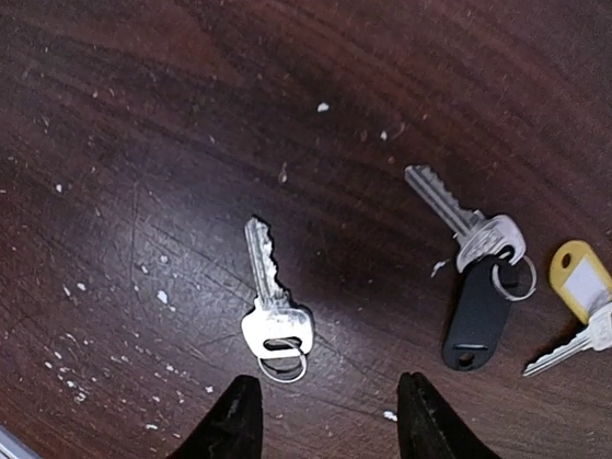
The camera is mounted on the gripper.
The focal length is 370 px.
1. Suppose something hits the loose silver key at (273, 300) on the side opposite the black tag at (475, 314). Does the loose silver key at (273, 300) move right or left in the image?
right
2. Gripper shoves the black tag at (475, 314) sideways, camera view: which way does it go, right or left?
right
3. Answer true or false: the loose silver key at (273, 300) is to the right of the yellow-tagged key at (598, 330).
false
